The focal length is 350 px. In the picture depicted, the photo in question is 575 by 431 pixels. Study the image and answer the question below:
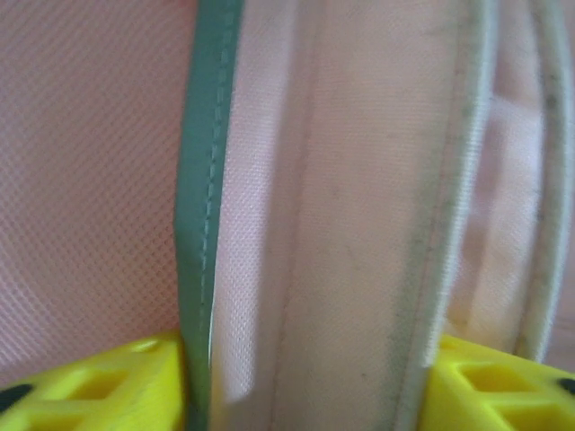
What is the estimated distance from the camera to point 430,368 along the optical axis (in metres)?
0.072

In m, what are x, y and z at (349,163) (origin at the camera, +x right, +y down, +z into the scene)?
(0.013, -0.011, 0.077)

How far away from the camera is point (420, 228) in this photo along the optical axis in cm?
7.0

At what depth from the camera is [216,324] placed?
76 mm

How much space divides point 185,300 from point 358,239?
39 millimetres

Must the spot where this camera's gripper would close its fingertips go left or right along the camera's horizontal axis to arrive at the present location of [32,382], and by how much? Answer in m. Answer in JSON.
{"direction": "left", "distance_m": 0.050}

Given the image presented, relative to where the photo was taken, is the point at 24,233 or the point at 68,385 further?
the point at 24,233

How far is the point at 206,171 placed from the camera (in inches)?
2.72

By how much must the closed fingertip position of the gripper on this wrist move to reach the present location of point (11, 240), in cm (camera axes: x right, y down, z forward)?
(-7.7, -2.7, 0.2)

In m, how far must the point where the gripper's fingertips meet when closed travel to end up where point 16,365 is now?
0.080

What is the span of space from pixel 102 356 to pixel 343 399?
0.053 m

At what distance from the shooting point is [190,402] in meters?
0.078

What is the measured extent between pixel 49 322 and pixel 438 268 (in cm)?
10.0

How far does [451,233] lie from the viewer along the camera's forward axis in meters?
0.068

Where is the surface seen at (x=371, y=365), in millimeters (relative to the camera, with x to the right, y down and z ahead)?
(18, 32, 74)

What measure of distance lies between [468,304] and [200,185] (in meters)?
0.083

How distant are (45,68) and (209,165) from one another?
0.062 m

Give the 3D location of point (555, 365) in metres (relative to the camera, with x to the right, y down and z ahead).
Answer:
(0.122, 0.070, 0.160)

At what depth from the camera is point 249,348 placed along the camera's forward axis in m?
0.080

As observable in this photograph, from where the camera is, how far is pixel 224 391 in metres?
0.078

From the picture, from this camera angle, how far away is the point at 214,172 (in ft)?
0.226

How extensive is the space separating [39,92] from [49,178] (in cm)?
2.3

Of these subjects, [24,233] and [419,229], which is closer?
[419,229]
